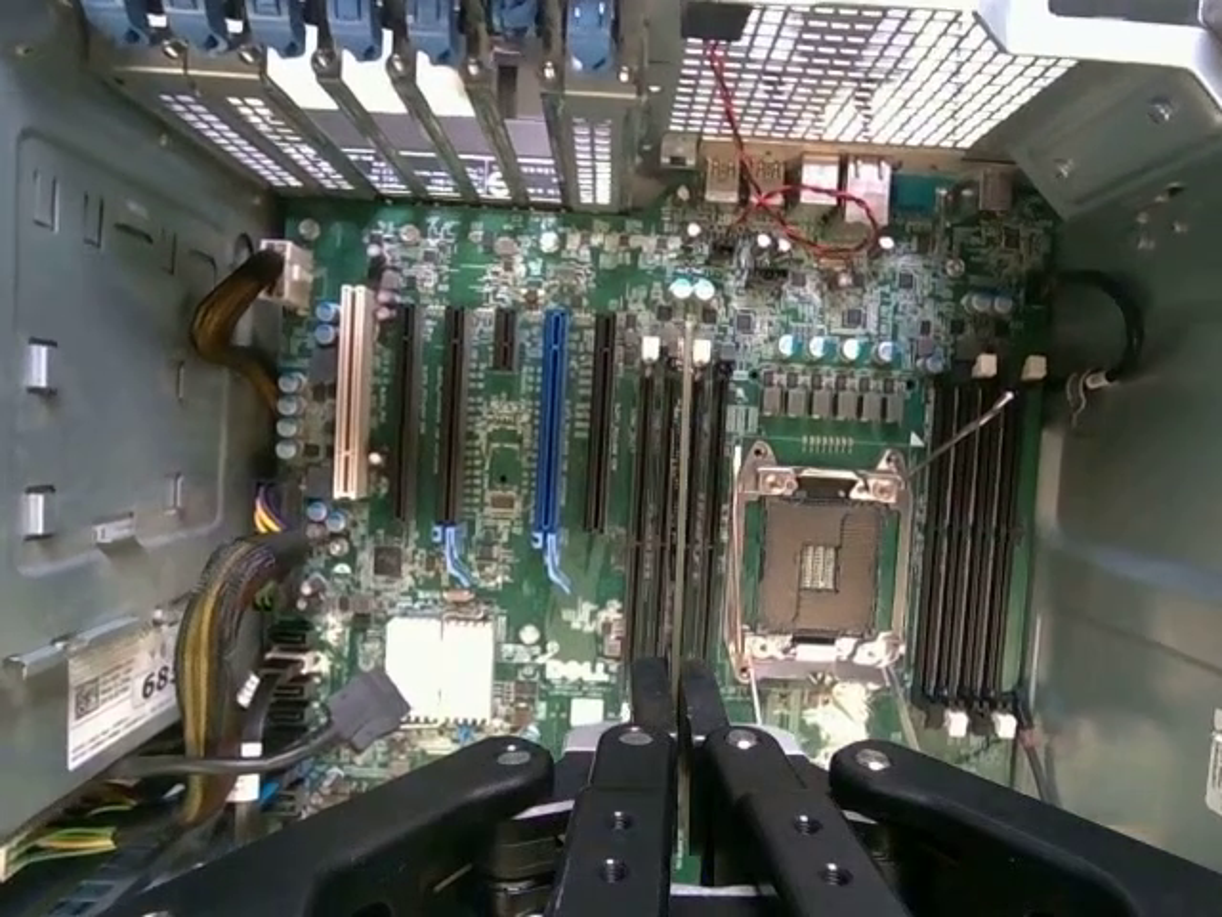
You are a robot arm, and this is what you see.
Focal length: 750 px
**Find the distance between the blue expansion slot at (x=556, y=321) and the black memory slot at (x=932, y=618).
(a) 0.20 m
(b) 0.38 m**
a

